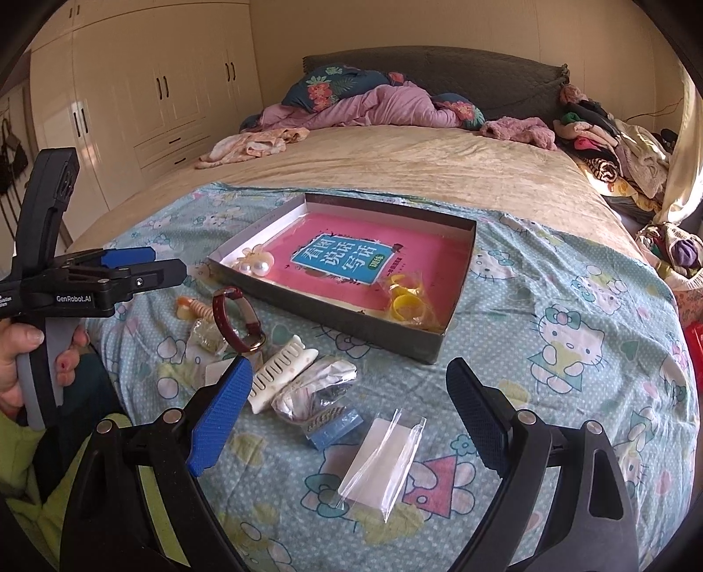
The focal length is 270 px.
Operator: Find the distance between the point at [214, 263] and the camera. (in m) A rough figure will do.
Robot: 0.31 metres
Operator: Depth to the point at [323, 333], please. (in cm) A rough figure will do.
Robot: 27 centimetres
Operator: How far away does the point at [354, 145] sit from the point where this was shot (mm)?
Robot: 918 millimetres
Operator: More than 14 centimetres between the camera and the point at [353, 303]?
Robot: yes
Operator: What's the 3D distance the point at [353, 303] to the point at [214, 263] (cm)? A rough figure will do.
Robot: 18 centimetres
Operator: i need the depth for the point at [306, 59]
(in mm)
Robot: 1773 millimetres
